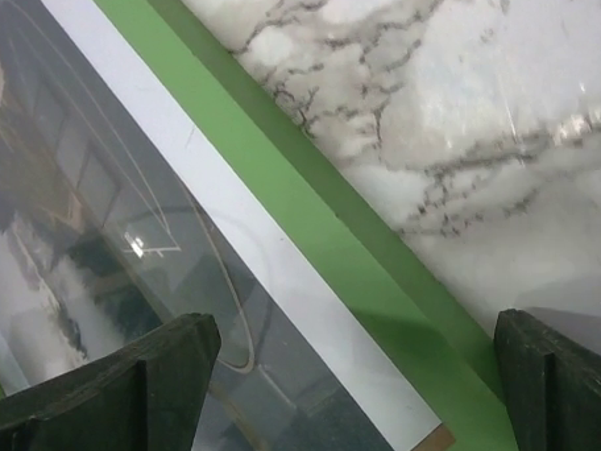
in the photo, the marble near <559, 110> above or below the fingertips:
Above
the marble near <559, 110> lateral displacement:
Right by 55 mm
